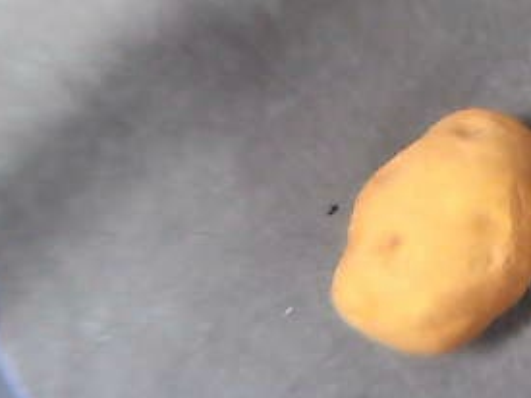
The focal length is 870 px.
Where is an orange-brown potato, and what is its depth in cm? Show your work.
Location: (448, 227)
Endpoints: (399, 351), (496, 113)
Size in the image = sqrt((496 - 399)**2 + (351 - 113)**2) = 257 px
Real size ~ 8.9 cm
Distance = focal length * real size / size in the image = 870 * 8.9 / 257 = 30.1 cm
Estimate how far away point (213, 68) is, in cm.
41.7
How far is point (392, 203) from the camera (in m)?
0.297
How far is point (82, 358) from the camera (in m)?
0.377
